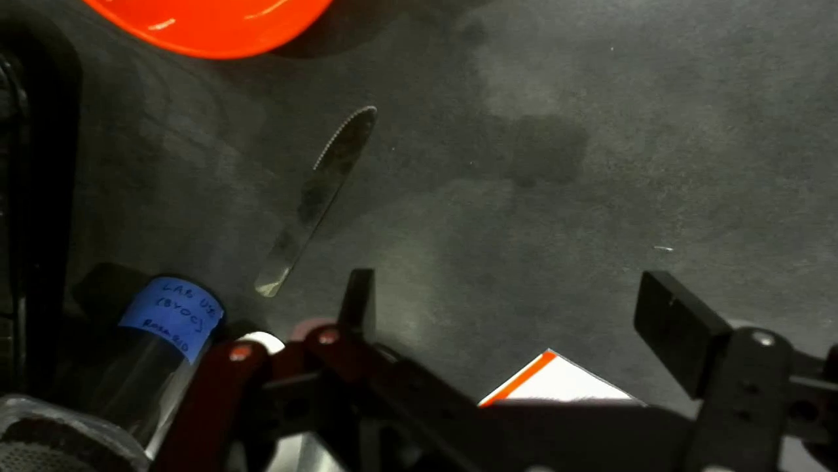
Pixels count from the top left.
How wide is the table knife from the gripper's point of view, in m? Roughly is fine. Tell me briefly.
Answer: About 0.02m across.
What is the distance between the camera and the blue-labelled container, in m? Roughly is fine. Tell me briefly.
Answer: 0.31m or so.
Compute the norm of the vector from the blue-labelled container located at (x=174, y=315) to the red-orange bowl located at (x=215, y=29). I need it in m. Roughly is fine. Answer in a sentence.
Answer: It's about 0.19m.
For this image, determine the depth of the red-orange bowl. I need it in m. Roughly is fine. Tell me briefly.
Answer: Close to 0.20m.
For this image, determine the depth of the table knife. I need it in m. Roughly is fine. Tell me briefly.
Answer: Roughly 0.28m.
